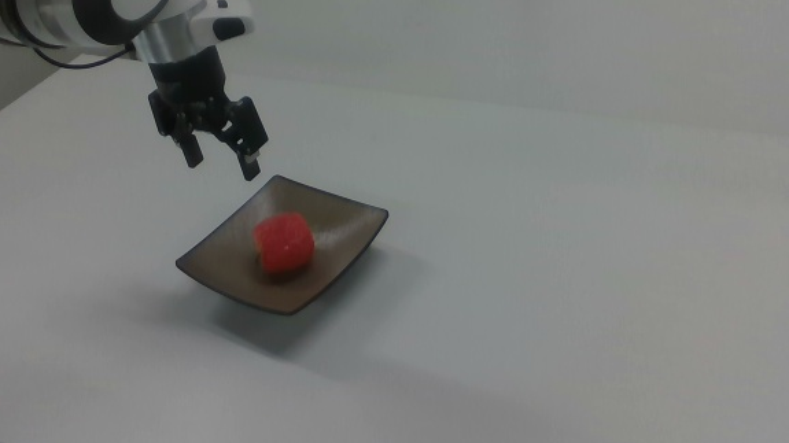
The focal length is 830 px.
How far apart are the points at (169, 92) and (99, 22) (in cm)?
16.2
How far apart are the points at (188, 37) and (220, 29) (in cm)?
3.4
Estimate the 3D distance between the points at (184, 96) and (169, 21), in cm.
9.1
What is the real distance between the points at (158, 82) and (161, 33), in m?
0.072
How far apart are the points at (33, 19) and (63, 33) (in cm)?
3.2
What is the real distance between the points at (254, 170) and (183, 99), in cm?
11.9
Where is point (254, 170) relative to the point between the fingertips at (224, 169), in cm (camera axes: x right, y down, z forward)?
4.1, 0.0, -4.1
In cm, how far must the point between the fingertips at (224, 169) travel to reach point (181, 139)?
6.1
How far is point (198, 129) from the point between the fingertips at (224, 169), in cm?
6.5
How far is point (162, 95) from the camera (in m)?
0.907
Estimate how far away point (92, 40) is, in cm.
75.8
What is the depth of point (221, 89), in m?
0.914
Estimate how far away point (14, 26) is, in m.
0.785
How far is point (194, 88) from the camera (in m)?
0.890
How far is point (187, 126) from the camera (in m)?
0.972
